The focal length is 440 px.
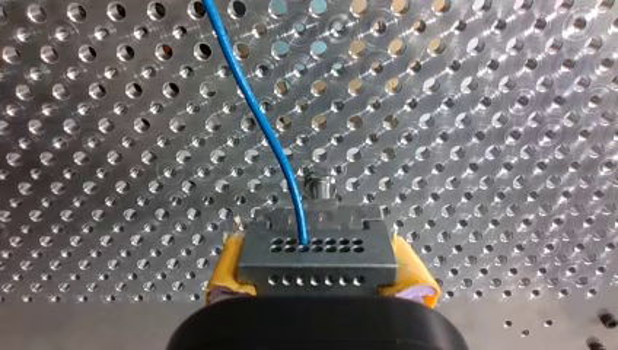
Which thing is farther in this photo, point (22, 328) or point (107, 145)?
point (22, 328)

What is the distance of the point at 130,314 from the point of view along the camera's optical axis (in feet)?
1.064

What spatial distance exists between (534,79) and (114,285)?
296 millimetres

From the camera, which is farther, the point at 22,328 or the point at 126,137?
the point at 22,328

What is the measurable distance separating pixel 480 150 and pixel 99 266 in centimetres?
25.8

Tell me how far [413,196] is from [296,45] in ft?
0.376

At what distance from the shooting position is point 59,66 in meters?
0.234

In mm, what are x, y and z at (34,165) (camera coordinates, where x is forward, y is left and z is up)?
(263, 165, 13)

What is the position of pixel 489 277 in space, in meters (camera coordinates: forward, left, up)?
(0.304, -0.123, -0.062)

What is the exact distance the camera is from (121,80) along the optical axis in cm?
23.7

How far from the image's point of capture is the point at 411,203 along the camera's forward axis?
0.899ft

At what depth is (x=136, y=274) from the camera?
12.04 inches

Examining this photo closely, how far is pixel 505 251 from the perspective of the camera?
0.959 ft

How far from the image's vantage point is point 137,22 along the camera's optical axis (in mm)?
222

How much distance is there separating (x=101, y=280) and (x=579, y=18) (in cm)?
33.0

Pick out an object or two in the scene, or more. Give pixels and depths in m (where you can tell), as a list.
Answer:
- grey connector [318, 253]
- blue cable [263, 115]
- small metal stud [318, 187]: 0.260 m

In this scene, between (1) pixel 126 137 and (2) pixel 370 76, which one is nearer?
(2) pixel 370 76

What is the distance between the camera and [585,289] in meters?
0.309
